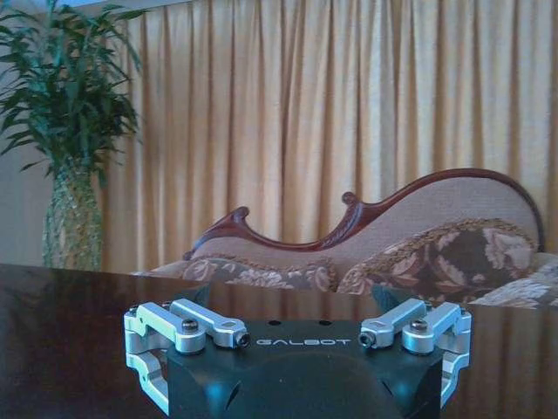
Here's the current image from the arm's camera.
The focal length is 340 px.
What distance separates point (258,256) from the camera?

Close to 5.5 feet.

How far back from the lens is point (472,116)?

It's roughly 6.5 feet from the lens.

Looking at this photo, what's the depth of point (416,285)?

I'd say 4.2 feet.

